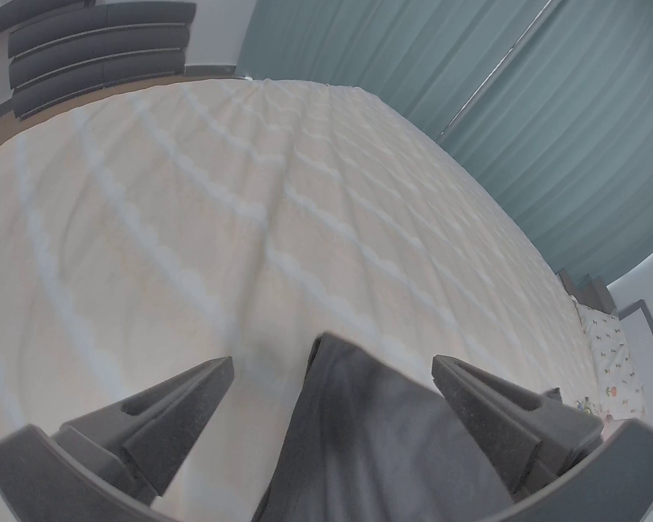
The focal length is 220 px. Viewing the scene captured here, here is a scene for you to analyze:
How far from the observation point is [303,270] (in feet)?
0.583

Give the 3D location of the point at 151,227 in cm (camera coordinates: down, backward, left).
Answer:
(-2.5, -13.9, 13.4)

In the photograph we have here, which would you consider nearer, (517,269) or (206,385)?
(206,385)

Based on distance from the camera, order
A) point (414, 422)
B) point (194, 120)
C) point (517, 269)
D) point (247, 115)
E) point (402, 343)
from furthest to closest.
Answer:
1. point (517, 269)
2. point (247, 115)
3. point (194, 120)
4. point (402, 343)
5. point (414, 422)

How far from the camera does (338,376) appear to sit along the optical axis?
13.4 cm

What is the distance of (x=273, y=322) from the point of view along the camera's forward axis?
0.473 ft

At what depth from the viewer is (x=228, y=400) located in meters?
0.106

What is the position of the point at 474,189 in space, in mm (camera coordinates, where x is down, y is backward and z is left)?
(-264, -684, -547)

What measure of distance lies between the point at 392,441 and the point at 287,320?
0.369ft

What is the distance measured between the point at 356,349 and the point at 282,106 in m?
0.397

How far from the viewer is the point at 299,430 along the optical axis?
10.8 centimetres

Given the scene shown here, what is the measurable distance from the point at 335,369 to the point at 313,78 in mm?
1727

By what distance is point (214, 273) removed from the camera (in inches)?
5.64

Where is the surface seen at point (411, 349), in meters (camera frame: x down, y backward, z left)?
(0.080, -0.181, -0.076)

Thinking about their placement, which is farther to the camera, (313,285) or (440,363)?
(313,285)

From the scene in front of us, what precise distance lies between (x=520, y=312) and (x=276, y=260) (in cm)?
46.9

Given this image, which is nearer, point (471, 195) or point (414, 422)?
point (414, 422)

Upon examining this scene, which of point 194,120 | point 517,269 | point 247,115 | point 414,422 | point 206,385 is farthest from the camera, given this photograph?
point 517,269

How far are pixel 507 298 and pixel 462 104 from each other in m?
1.161

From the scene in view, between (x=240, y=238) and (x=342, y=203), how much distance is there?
131mm

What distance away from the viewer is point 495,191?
1.065 m

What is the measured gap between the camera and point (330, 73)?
3.783ft

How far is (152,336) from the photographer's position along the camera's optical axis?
0.349ft
